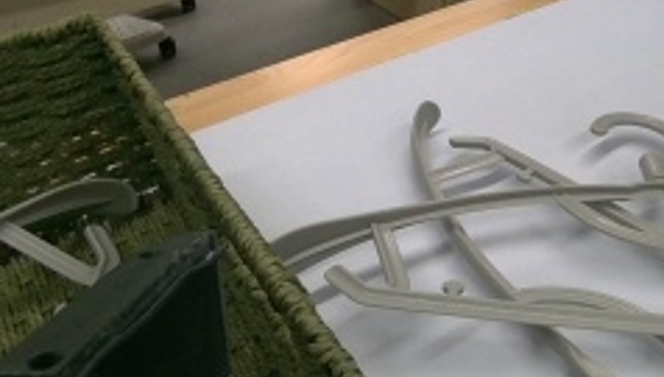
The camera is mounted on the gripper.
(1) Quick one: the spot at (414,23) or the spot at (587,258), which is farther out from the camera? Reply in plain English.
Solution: The spot at (414,23), I'd say.
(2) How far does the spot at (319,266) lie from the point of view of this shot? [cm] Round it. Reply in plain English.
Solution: It's roughly 34 cm from the lens.
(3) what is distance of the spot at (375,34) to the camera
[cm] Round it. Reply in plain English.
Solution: Its depth is about 59 cm.
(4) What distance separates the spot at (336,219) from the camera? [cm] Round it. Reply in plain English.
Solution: Somewhere near 34 cm.
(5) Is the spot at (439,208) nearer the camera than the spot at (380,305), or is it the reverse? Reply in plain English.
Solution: the spot at (380,305)
